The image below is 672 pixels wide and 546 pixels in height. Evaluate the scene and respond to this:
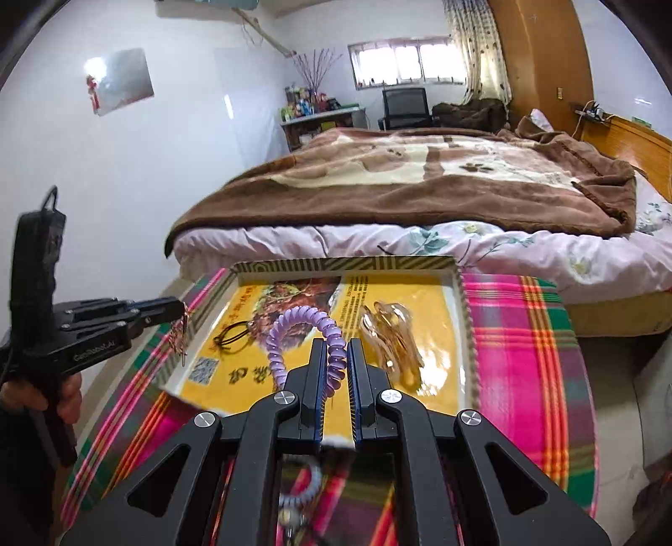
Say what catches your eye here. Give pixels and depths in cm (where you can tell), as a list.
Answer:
- QR code [205, 370]: 27.4 cm
- black elastic hair tie [231, 336]
- lilac spiral coil bracelet [303, 328]
- shallow cardboard tray [460, 294]: 26.0 cm

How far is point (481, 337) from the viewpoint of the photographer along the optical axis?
9.43 inches

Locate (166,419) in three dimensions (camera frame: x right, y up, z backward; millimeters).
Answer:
(-197, -161, -224)

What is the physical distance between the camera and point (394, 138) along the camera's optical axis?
1353mm

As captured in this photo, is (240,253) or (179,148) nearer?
(240,253)

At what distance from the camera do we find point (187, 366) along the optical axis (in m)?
0.280

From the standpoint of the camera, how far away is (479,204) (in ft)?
1.860

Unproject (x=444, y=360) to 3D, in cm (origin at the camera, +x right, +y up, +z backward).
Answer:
(10.8, -7.6, -22.9)

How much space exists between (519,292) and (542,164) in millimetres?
1085

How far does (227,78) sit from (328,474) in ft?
7.510

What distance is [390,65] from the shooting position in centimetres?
187.1

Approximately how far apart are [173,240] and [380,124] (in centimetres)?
216.2

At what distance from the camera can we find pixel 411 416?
2.49 inches

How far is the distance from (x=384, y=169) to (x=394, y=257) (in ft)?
2.188

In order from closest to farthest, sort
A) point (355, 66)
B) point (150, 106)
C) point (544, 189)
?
point (544, 189), point (150, 106), point (355, 66)

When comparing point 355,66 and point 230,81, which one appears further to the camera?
point 355,66

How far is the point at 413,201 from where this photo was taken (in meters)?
0.625

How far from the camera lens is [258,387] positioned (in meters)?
0.245
